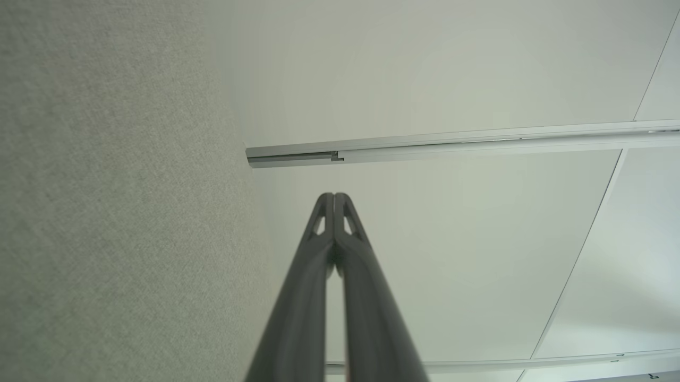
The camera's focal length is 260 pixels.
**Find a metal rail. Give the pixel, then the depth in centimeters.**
(451, 144), 69.0cm

